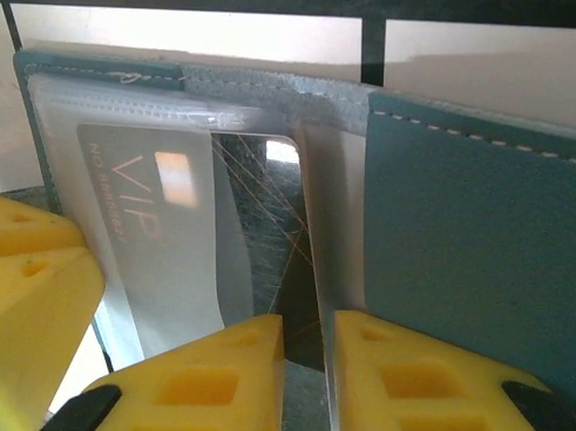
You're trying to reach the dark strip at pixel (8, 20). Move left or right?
left
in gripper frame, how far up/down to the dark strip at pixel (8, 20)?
2.1 inches up
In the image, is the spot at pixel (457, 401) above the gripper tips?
no
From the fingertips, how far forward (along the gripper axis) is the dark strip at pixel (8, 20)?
2.2 inches
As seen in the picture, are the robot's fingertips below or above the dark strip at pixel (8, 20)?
below
